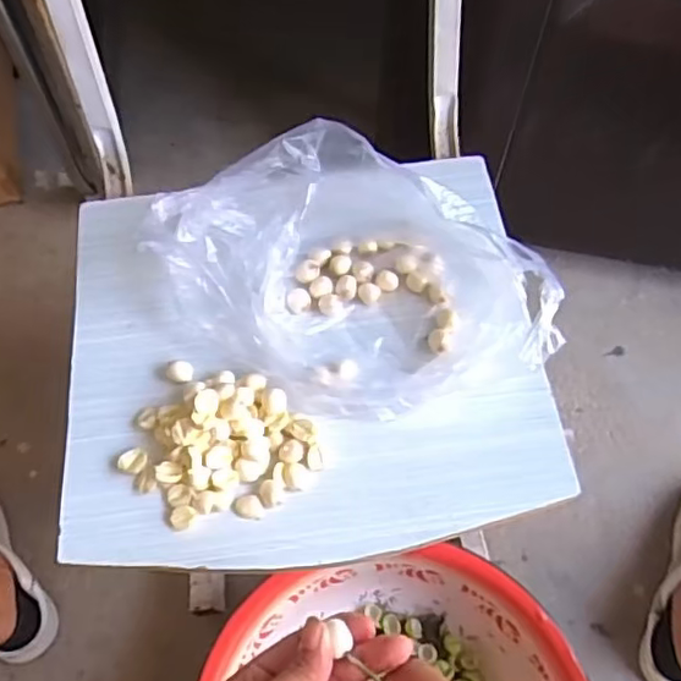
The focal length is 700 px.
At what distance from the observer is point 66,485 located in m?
0.456

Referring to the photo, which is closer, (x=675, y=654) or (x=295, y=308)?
(x=295, y=308)

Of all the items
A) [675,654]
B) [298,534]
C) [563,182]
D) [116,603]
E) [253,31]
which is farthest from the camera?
[253,31]

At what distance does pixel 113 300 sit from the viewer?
0.523 m

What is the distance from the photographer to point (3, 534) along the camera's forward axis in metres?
0.772

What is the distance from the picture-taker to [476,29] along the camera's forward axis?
895mm

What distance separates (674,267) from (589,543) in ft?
1.232

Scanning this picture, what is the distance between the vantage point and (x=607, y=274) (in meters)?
0.920

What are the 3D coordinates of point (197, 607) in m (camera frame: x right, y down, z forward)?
(-0.144, 0.269, 0.710)

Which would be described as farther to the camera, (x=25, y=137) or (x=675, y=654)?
(x=25, y=137)

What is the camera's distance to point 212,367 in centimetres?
49.9

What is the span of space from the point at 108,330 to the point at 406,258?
224mm

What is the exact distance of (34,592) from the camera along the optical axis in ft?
2.389

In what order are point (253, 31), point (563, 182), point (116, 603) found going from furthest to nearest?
point (253, 31), point (563, 182), point (116, 603)

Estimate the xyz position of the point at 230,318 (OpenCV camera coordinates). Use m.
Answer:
(-0.076, -0.015, 0.486)

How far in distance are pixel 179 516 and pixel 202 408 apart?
0.069 m

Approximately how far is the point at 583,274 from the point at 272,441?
1.995 ft

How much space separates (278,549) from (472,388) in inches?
6.39

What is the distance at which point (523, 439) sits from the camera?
461mm

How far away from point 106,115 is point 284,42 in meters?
0.515

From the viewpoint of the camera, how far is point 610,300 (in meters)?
0.904

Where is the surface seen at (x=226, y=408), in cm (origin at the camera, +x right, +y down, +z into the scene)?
(-7.4, 4.4, 45.4)

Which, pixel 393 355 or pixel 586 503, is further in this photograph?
pixel 586 503
